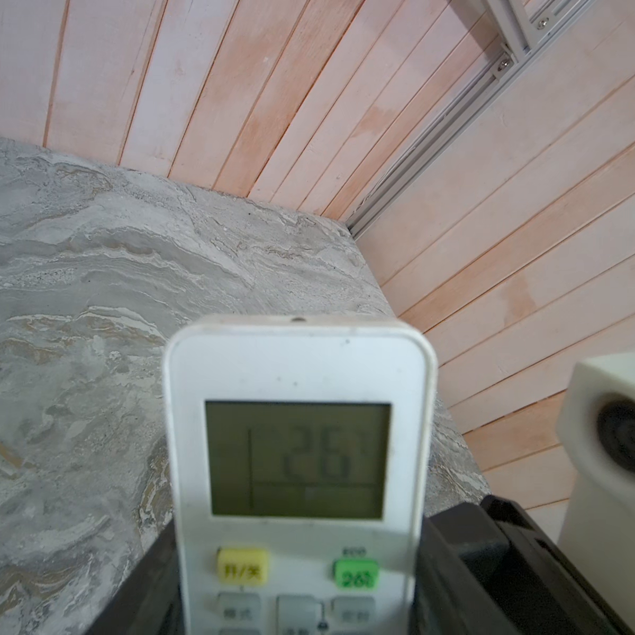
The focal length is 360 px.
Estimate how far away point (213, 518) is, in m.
0.08
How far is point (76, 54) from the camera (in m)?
0.34
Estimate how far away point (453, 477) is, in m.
0.52
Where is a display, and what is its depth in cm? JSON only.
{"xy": [296, 457], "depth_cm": 7.6}
